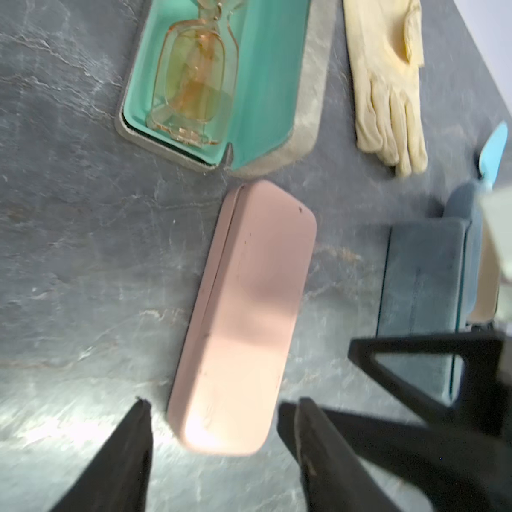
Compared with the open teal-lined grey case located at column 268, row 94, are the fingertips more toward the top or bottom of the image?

The fingertips are closer to the bottom edge than the open teal-lined grey case located at column 268, row 94.

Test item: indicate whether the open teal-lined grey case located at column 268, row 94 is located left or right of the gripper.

From what I can see, right.

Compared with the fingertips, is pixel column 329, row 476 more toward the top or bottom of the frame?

Pixel column 329, row 476 is nearer the bottom of the frame than the fingertips.

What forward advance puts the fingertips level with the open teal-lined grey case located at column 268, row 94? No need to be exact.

Around 11 centimetres to go.

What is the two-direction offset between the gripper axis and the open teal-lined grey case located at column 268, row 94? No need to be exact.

You'd move 3 centimetres to the right and 9 centimetres up.

